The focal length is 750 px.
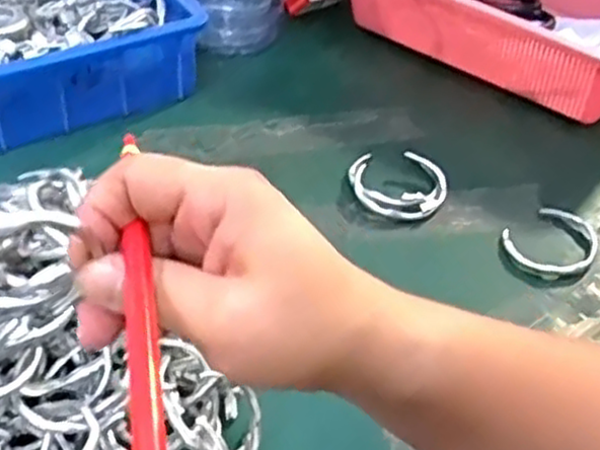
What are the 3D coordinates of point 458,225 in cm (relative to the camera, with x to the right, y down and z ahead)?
(10.8, 0.0, 51.4)

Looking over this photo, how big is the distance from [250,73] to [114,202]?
0.43 meters

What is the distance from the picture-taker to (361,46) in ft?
2.27

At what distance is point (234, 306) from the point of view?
0.24m

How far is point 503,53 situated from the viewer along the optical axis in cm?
60.1

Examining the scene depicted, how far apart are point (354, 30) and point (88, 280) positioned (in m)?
0.50

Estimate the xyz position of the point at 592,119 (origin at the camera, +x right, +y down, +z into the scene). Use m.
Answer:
(0.232, -0.084, 0.596)

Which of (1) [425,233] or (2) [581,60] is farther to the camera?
(2) [581,60]

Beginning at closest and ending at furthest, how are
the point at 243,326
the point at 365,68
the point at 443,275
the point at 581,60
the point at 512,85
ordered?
the point at 243,326, the point at 443,275, the point at 581,60, the point at 512,85, the point at 365,68

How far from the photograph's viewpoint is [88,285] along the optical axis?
25.0cm

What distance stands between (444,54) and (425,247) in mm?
219

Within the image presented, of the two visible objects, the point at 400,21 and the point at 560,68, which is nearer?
the point at 560,68

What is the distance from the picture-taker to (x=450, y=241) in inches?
19.86

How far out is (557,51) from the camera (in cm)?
56.2

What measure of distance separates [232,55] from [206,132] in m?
0.12

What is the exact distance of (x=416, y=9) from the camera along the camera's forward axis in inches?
24.43

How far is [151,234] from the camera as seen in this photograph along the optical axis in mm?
265

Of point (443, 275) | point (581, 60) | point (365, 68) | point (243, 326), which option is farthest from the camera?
point (365, 68)

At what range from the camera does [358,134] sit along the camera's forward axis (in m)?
0.61

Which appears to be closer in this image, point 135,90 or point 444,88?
point 135,90

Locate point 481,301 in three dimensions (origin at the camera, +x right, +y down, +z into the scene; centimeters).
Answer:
(11.7, 4.9, 48.8)

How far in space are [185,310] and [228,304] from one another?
0.047ft

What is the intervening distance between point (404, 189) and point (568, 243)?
0.12m
